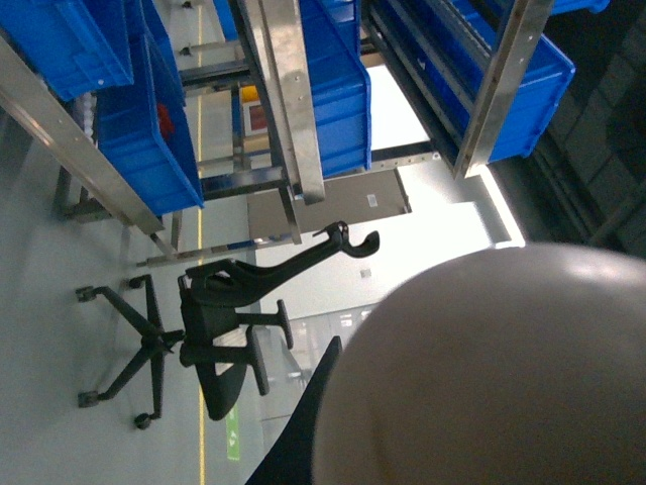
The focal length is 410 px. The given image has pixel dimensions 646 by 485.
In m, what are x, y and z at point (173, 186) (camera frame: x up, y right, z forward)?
(0.193, -0.471, 1.198)

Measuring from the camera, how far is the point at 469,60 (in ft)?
3.785

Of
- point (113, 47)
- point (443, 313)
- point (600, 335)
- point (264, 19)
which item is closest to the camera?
point (600, 335)

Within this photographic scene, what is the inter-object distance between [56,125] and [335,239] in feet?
2.907

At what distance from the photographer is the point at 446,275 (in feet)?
0.393

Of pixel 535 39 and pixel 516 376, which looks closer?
pixel 516 376

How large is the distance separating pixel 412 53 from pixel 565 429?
62.70 inches

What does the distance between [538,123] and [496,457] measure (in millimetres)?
1300

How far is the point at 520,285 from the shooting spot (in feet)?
0.342

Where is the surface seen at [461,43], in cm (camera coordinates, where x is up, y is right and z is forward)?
(55.8, 34.7, 108.4)

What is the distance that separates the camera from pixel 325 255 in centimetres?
144.7

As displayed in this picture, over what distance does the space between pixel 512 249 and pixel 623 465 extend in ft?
0.207

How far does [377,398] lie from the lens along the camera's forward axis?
0.340ft

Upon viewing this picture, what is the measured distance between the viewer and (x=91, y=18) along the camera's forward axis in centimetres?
78.7

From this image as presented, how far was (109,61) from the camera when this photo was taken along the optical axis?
0.869 meters

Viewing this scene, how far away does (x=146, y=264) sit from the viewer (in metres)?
1.950

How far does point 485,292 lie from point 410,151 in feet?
4.418

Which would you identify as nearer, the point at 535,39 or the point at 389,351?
the point at 389,351

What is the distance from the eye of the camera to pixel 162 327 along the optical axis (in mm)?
1696

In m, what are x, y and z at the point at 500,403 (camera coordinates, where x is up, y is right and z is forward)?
(-0.033, 0.036, 0.087)

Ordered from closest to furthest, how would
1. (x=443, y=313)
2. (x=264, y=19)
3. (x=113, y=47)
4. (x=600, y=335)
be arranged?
(x=600, y=335) → (x=443, y=313) → (x=264, y=19) → (x=113, y=47)

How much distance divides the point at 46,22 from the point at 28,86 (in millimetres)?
128

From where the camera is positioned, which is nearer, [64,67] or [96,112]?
[64,67]
